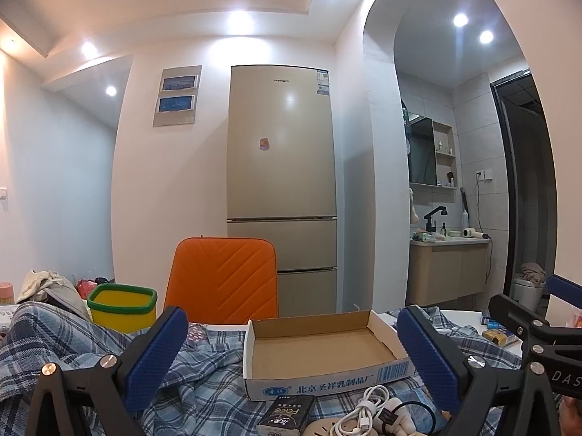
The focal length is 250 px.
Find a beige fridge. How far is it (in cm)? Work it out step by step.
Position in the image: (280, 140)
Edges: (227, 191), (335, 190)
Size in the image = √((335 − 227)² + (191 − 190)²) = 108 px
Actual size ≈ 51.4 cm
Depth = focal length × actual size / size in the image = 250 × 51.4 / 108 = 119.0 cm
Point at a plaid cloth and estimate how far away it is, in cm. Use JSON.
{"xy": [201, 421], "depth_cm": 22.3}
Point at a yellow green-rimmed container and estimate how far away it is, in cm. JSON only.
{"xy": [117, 314], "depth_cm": 33.9}
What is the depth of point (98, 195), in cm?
260.1
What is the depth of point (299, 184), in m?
1.16
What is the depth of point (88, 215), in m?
2.43
